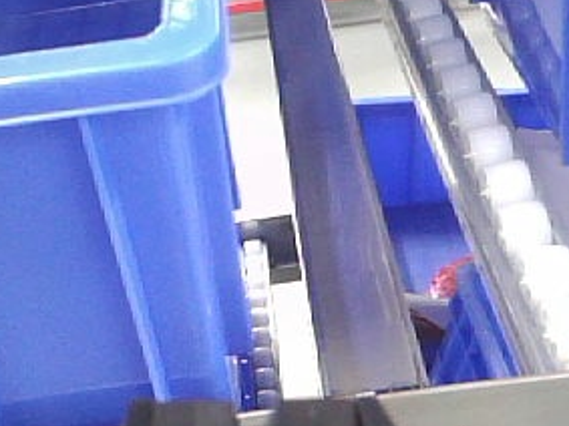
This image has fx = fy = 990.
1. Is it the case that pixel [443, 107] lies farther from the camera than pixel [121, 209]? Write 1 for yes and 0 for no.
1
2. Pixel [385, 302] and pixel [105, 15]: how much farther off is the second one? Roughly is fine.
Around 328 millimetres
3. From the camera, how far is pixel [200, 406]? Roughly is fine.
Around 109 millimetres
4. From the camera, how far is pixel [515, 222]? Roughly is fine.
Around 479 millimetres
